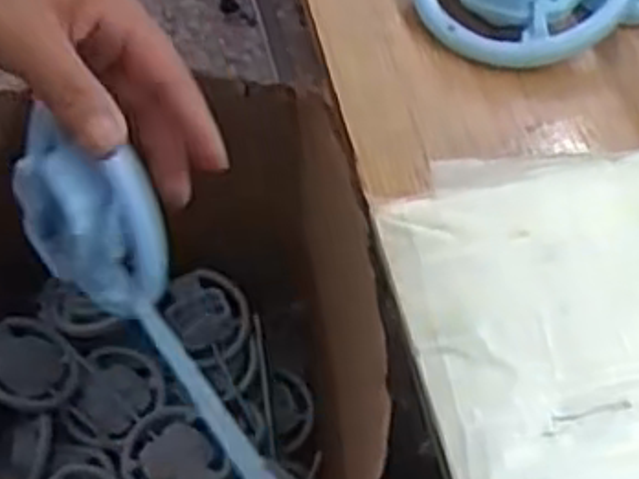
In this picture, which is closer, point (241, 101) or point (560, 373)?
point (560, 373)

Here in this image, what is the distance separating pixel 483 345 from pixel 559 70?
17.5 cm

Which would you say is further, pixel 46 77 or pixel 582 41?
pixel 582 41

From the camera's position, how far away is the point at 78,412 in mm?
1134

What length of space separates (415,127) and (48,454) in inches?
27.81

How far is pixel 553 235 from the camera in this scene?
0.459 m

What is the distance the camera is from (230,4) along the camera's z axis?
188.0 cm

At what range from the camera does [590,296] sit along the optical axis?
43.8 cm

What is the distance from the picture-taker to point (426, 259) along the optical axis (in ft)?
1.480

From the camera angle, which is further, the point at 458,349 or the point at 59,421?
the point at 59,421

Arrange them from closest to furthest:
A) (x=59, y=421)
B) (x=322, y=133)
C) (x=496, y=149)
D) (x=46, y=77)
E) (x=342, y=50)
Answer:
(x=46, y=77)
(x=496, y=149)
(x=342, y=50)
(x=322, y=133)
(x=59, y=421)

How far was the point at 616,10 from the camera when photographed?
0.517 metres

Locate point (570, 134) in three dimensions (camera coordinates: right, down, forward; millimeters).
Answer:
(113, -47, 499)

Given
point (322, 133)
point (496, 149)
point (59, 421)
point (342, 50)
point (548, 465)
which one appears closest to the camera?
point (548, 465)

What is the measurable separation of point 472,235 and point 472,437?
9.5cm

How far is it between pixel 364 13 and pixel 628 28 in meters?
0.130

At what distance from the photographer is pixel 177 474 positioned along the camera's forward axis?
1089 millimetres

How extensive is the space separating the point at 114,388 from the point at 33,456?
0.365 feet

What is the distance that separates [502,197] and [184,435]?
2.338 ft

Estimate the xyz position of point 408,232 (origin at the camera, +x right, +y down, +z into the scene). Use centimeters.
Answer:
(3.7, -0.3, 45.8)

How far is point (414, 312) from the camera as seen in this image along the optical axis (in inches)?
17.01

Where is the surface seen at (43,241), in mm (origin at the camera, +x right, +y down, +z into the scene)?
(-133, 1, 530)

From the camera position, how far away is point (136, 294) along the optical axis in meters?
0.506
